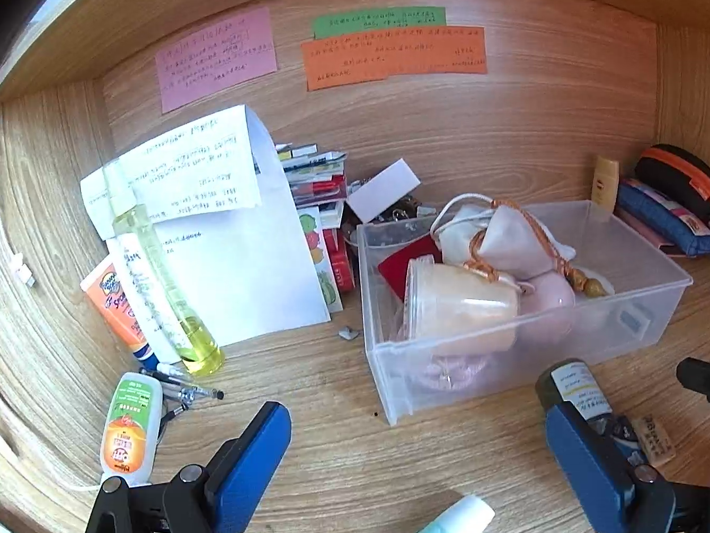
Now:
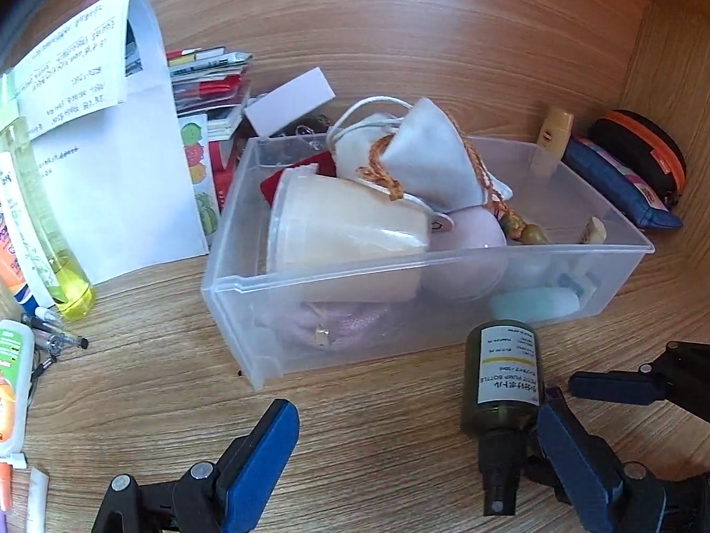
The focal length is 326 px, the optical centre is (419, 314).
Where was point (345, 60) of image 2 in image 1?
[417, 145]
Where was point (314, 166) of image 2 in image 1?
[431, 258]
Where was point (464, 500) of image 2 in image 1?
[555, 495]
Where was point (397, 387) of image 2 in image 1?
[500, 416]
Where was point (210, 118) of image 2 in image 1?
[321, 209]
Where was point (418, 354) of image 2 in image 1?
[515, 390]
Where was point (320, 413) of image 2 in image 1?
[444, 439]
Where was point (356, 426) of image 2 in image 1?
[472, 446]
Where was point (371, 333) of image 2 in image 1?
[480, 376]
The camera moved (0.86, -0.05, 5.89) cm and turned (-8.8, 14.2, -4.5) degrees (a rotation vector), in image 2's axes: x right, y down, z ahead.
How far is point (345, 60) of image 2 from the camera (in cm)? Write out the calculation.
In image 1: (417, 145)
Lens distortion: too large to triangulate
Estimated depth: about 24.7 cm
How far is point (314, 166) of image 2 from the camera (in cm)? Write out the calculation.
In image 1: (431, 258)
Lens distortion: too large to triangulate
Estimated depth: about 12.4 cm
